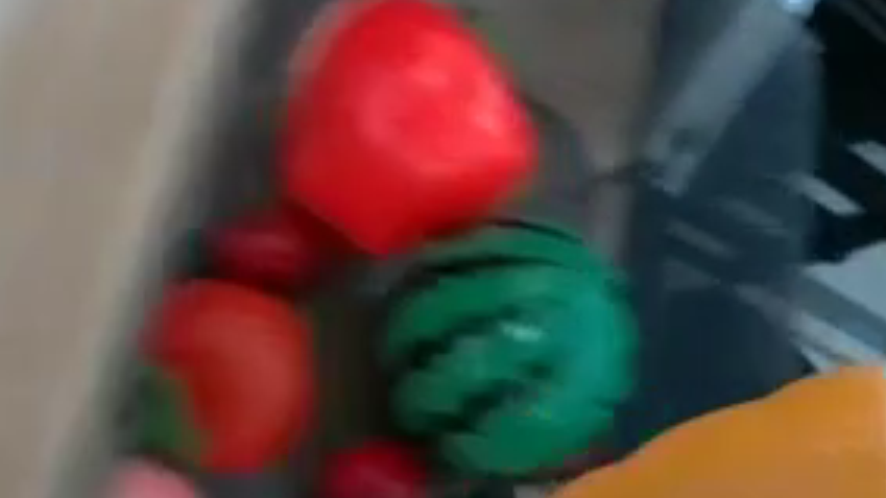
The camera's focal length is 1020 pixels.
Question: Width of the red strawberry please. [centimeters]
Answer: 5.6 centimeters.

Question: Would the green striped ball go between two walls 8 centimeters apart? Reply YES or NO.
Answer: YES.

